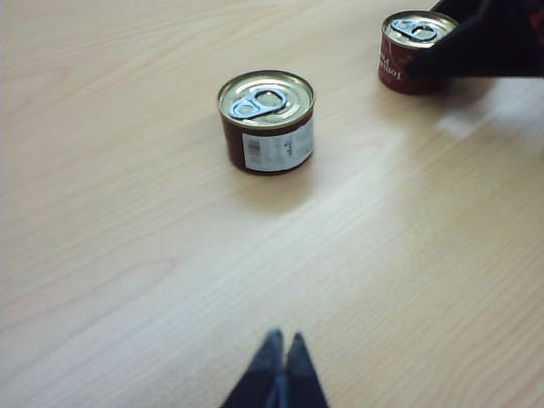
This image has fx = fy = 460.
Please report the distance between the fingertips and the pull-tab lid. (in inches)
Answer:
6.6
